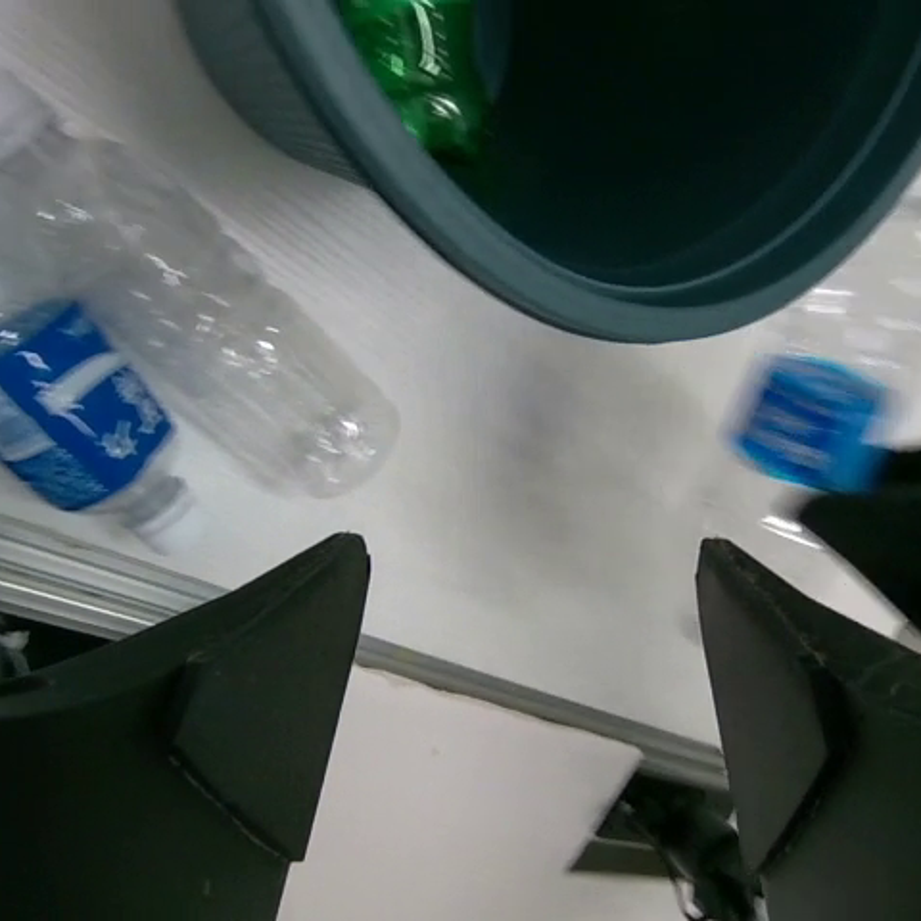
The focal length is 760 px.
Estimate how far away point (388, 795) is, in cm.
52.4
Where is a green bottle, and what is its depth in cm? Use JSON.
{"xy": [413, 43], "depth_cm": 34.5}
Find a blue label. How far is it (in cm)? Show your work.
Position in the image: (60, 407)
Edges: (6, 351), (125, 486)
Span in the image = √((125 - 6)² + (486 - 351)²) = 180 px
True span ≈ 6.6 cm
Depth = focal length × true span / span in the image = 760 × 6.6 / 180 = 27.9 cm
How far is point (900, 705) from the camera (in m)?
0.068
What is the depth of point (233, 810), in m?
0.095
